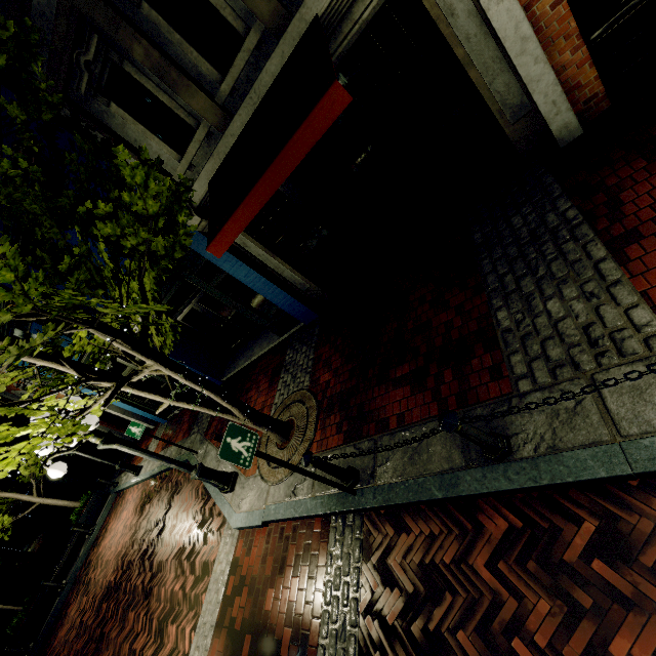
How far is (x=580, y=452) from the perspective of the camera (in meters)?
2.71

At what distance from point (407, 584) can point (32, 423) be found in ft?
15.6

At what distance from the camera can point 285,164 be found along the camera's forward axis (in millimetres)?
4016

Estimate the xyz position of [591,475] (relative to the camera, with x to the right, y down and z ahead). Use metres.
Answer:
(2.07, 1.16, 2.58)

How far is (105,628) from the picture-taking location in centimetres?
828

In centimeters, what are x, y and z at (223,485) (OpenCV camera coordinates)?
(-211, 319, 666)

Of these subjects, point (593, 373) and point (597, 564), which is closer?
point (597, 564)

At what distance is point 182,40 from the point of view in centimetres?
470

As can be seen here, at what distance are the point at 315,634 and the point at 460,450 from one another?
2772 mm

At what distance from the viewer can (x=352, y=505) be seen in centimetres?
421

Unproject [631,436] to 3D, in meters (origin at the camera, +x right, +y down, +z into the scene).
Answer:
(2.34, 0.83, 2.53)

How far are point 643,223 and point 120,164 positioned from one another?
5.39 m

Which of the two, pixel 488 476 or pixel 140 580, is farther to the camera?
pixel 140 580

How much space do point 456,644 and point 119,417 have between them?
1795cm

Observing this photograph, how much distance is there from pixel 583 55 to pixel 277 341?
781 cm

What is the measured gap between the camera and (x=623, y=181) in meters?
3.74

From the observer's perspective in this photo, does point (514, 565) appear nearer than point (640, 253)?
Yes

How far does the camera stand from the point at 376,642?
3.28 m

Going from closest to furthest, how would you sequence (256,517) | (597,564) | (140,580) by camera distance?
(597,564) → (256,517) → (140,580)

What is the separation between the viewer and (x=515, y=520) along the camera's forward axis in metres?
2.94

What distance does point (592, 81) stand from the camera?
430 cm

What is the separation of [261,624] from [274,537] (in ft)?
3.39

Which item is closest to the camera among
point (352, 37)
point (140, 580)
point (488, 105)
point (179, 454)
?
point (352, 37)
